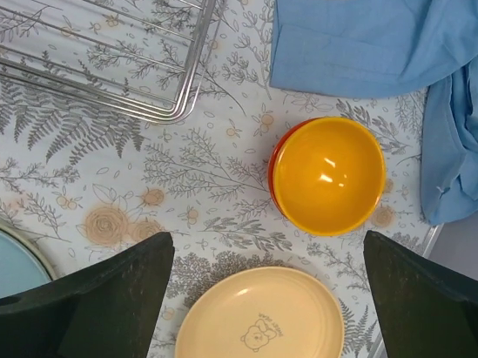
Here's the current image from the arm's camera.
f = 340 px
**Question:** Along the approach axis, how far is the cream-and-light-blue plate seen at (22, 269) ahead of the jaws?
A) 71 millimetres
B) 38 millimetres
C) 131 millimetres
**Answer:** A) 71 millimetres

**Question:** Please say if the orange bowl seen at (329, 164) is on the left or right of the tool.
A) right
B) left
**Answer:** A) right

**Question:** The gripper needs to line up with the tan bird plate seen at (262, 336); what side-to-side move does that take? Use millimetres.
**Answer:** Left 9 millimetres

**Question:** How far back from the lens is the orange bowl seen at (329, 164)?
A) 199 millimetres
B) 357 millimetres
**Answer:** B) 357 millimetres

**Question:** Tell me the along-axis distance from the gripper's tips to the plain light-blue cloth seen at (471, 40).
A) 614 millimetres
B) 289 millimetres
**Answer:** B) 289 millimetres

**Question:** Which way, and how far, should the hand shift sideways to be centered on the cream-and-light-blue plate seen at (22, 269)?
A) left 237 millimetres
B) right 237 millimetres
**Answer:** A) left 237 millimetres

**Question:** Which way must you shift to be aligned with the plain light-blue cloth: left or right?
A) left
B) right
**Answer:** B) right

